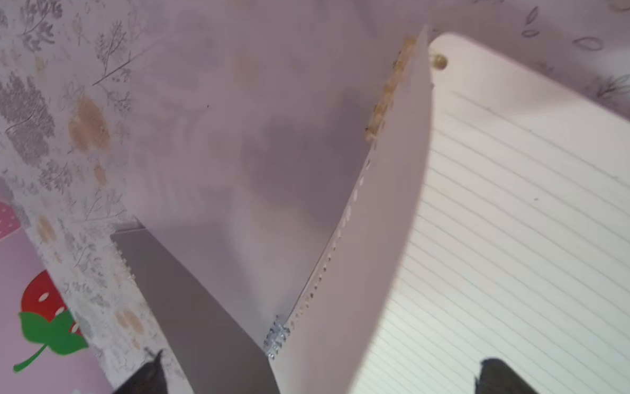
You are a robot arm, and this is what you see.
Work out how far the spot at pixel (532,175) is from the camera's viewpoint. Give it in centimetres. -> Depth: 14.2 cm.
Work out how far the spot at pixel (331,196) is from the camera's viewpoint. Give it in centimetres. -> Depth: 20.6 cm.
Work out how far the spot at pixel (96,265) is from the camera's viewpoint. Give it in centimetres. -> Depth: 47.2 cm.
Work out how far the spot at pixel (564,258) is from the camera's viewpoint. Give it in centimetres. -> Depth: 14.9 cm.
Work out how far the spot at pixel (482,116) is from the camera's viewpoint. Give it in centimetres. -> Depth: 14.3 cm.
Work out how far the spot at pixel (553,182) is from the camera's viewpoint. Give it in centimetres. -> Depth: 13.9 cm.
